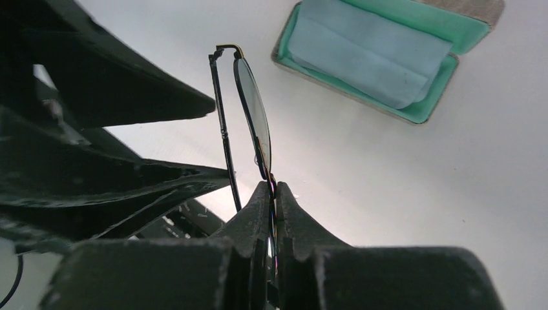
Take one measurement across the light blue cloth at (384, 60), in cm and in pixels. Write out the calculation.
Real span ≈ 14.0 cm
Edge pixels: (295, 27), (433, 79)
Span in the image = √((433 - 295)² + (79 - 27)²) = 147 px
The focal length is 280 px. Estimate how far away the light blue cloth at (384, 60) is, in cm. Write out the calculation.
Distance = focal length × real span / span in the image = 280 × 14.0 / 147 = 26.7 cm
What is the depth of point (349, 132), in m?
0.273
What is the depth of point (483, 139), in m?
0.240
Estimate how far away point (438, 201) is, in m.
0.250
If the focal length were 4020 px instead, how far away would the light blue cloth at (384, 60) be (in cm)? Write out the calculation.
Distance = focal length × real span / span in the image = 4020 × 14.0 / 147 = 382.9 cm
